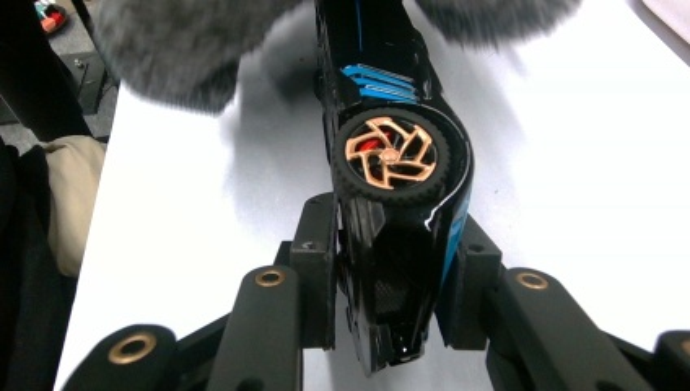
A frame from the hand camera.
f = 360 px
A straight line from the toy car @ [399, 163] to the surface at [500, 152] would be 10.5 centimeters long.
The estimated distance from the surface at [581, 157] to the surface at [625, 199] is 2.3 centimeters.
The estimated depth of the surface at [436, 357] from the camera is 10.8 centimeters.
